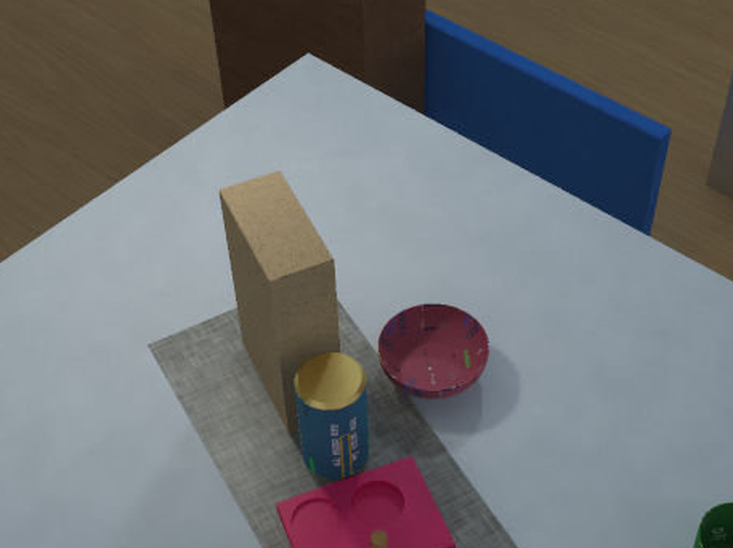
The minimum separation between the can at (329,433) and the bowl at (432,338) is 5.1 centimeters.
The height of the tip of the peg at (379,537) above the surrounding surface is 2.5 centimeters.
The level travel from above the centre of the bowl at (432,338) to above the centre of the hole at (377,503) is 17.7 centimeters.
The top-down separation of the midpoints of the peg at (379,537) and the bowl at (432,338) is 22.6 centimeters.
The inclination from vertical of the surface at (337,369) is 90 deg.
